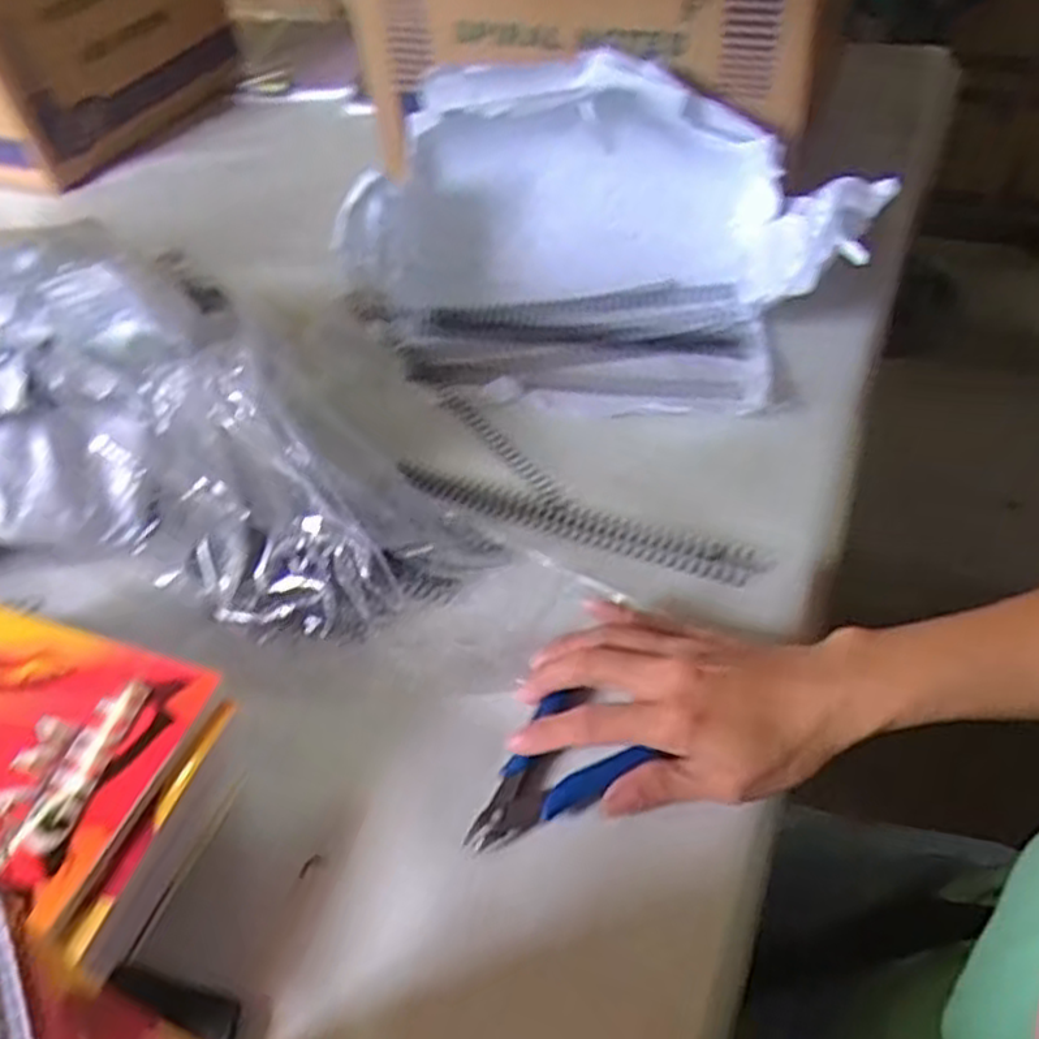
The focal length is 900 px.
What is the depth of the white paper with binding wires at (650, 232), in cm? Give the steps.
Edges: (343, 200), (893, 200)
True span ≈ 36.8 cm
Span in pixels = 893 - 343 = 550 px
Distance = focal length * true span / span in pixels = 900 * 36.8 / 550 = 60.2 cm
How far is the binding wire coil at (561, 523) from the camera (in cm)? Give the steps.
Edges: (407, 481), (767, 570)
True span ≈ 21.4 cm
Span in pixels = sqrt((767 - 407)^2 + (570 - 481)^2) = 371 px
Distance = focal length * true span / span in pixels = 900 * 21.4 / 371 = 51.9 cm
